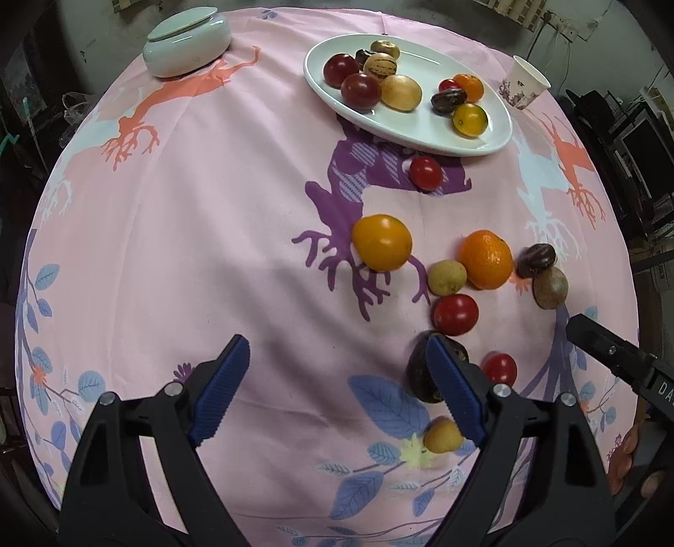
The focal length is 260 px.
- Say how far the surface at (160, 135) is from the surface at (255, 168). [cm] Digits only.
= 13.5
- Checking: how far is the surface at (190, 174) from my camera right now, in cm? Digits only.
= 19.3
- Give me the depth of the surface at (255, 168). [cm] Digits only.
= 20.0
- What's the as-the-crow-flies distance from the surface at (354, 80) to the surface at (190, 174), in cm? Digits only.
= 17.4
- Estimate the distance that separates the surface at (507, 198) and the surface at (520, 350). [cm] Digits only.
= 15.6
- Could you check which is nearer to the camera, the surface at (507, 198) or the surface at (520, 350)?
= surface at (520, 350)
